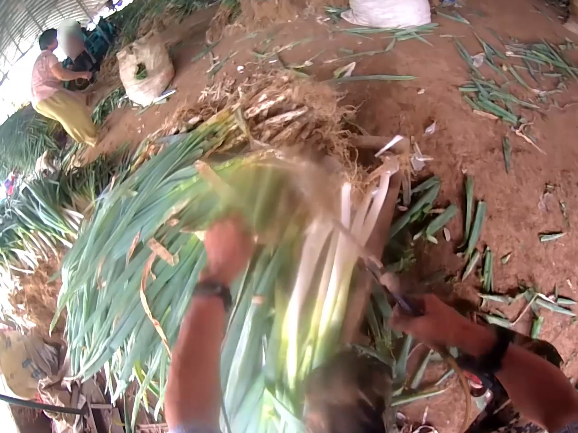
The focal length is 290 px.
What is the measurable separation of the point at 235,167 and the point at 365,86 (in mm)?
937

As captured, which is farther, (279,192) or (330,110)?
(330,110)

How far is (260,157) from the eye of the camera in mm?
657

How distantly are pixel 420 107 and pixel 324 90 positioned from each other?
1.826ft

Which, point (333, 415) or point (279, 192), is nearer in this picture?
point (333, 415)

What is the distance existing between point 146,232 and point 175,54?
2.826 metres

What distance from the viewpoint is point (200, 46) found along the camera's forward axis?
2551 mm

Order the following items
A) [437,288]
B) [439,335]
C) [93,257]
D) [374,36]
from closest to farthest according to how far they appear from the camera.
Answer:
[439,335] < [93,257] < [437,288] < [374,36]

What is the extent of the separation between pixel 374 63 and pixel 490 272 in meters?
1.191

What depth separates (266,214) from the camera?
68.4 centimetres

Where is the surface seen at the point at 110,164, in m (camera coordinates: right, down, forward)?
(-1.395, -0.396, 1.913)

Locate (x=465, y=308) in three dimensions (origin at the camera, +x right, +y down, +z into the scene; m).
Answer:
(0.527, 0.283, 0.723)

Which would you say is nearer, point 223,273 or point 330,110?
point 223,273

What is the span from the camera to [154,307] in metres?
0.546

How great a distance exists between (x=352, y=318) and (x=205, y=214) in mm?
382

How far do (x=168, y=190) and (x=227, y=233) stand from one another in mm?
253

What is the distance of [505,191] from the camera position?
0.819 meters

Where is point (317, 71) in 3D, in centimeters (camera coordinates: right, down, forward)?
(14.2, -81.7, 148.1)

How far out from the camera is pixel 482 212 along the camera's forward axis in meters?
0.815

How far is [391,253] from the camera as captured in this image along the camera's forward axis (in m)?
0.905

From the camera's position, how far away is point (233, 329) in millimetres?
566

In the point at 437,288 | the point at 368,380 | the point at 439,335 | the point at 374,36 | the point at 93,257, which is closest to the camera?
the point at 439,335

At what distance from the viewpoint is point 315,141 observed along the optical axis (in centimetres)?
76.9
